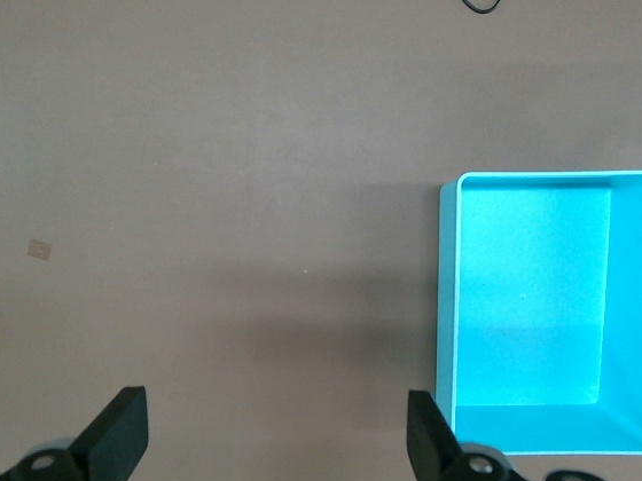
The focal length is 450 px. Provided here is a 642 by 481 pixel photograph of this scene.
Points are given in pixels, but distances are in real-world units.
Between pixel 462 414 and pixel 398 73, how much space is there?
44.8 cm

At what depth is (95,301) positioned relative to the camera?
58.7 centimetres

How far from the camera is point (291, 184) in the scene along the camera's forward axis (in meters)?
0.574

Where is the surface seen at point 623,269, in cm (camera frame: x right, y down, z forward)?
(38.1, 3.7, 56.4)

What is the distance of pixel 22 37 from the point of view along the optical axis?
1.814 feet

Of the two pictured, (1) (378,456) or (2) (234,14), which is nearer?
(2) (234,14)

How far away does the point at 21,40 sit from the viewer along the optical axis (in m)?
0.553

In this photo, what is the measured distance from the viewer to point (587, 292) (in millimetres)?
587

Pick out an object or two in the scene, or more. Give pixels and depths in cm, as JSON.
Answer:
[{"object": "turquoise bin", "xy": [448, 306], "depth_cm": 51.6}]

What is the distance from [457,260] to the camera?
0.478m

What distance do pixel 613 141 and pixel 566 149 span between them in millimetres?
61

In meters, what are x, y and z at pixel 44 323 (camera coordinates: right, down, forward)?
(-0.376, 0.113, 0.589)

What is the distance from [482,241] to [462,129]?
14.5 centimetres

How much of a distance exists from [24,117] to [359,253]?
47.0cm

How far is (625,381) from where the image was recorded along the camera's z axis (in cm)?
55.6

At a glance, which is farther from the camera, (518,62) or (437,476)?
(518,62)

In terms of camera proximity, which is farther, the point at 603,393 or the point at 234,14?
the point at 603,393

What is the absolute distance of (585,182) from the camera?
0.568 metres
